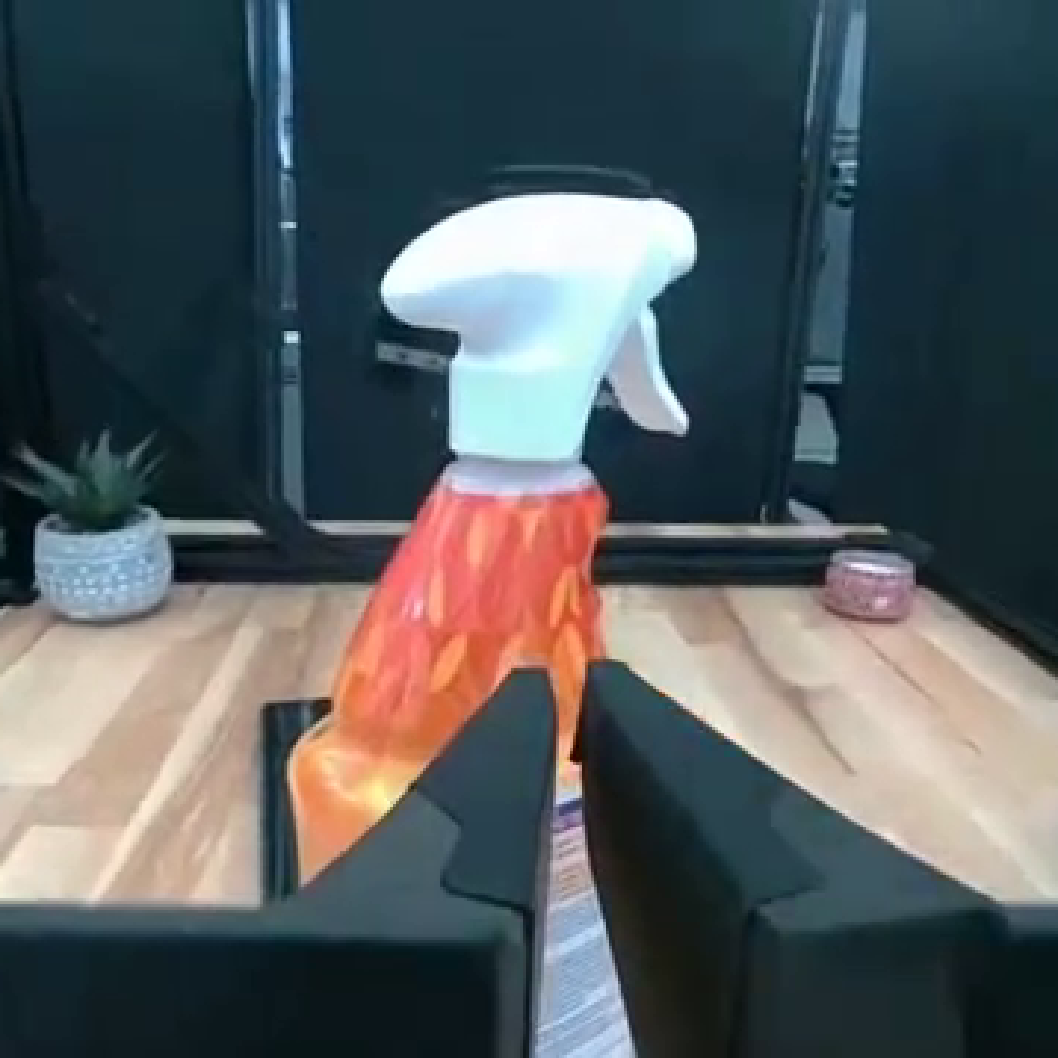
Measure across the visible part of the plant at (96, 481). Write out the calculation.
Physical size ≈ 10.2 cm
Opposite edges: (7, 481), (155, 481)
Size in pixels = 155 − 7 = 148 px
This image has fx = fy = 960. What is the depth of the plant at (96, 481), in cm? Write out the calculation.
Depth = focal length × physical size / size in pixels = 960 × 10.2 / 148 = 66.2 cm
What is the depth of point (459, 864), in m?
0.062
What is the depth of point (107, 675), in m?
0.592
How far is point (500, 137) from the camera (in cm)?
112.4
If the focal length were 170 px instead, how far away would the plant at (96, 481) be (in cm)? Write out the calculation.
Depth = focal length × physical size / size in pixels = 170 × 10.2 / 148 = 11.7 cm
